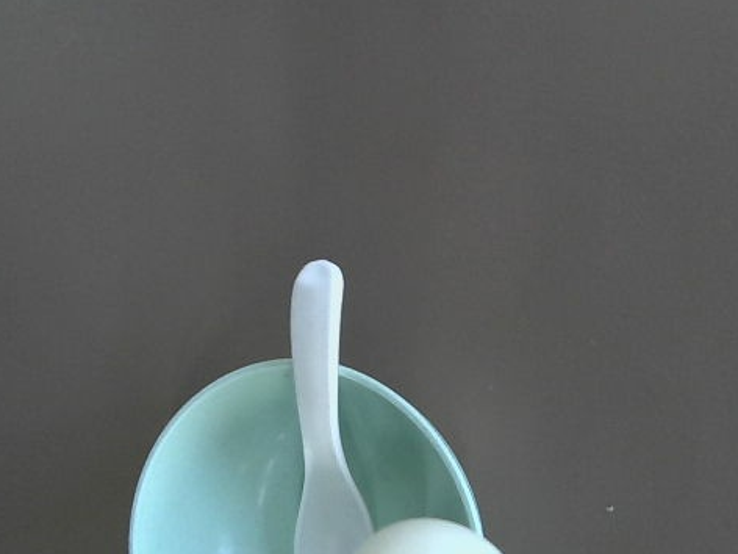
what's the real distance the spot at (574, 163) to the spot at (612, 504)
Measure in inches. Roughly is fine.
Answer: 5 inches
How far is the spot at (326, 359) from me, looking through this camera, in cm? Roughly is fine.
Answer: 24 centimetres
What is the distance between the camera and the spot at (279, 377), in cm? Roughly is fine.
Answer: 26 centimetres
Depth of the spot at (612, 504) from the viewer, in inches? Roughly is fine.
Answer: 10 inches
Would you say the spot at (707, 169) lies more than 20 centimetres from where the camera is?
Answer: yes
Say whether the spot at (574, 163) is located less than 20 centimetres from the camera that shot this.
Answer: no
